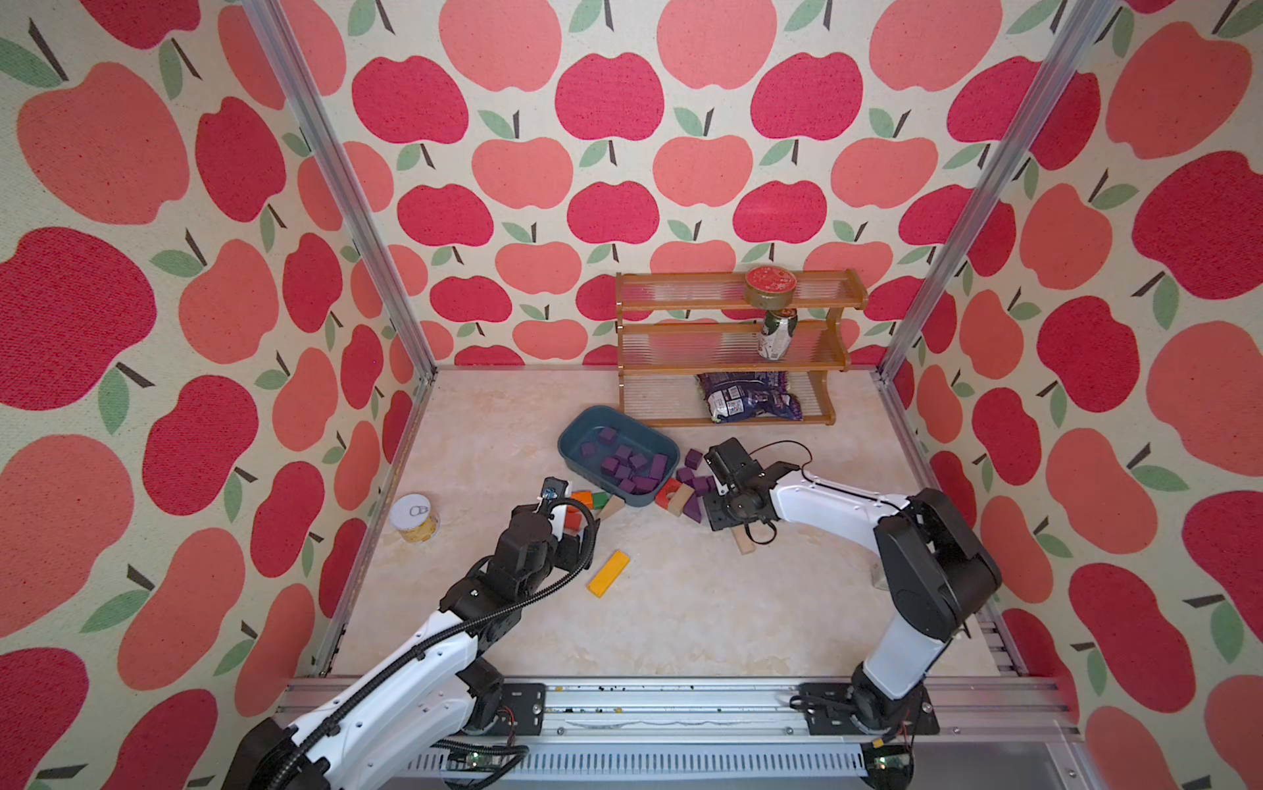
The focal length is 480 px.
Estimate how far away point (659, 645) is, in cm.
82.4
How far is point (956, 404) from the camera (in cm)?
99.8
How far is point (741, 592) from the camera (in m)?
0.882
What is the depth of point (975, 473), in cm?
94.9
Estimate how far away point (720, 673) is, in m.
0.792
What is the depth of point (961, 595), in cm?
47.9
